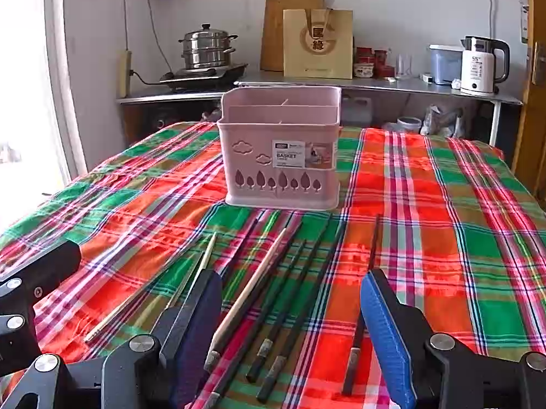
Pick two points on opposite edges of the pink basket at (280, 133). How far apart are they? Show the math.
Real size ~ 14.0 cm
Edge pixels: (221, 146), (336, 148)
Apparent size = sqrt((336 - 221)**2 + (148 - 146)**2) = 115 px
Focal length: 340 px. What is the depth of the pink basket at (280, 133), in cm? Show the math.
Distance = focal length * real size / apparent size = 340 * 14.0 / 115 = 41.4 cm
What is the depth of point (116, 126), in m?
1.517
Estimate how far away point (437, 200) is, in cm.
42.4
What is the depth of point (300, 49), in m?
1.417
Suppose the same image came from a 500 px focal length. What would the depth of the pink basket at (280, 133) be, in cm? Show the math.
Distance = focal length * real size / apparent size = 500 * 14.0 / 115 = 60.9 cm
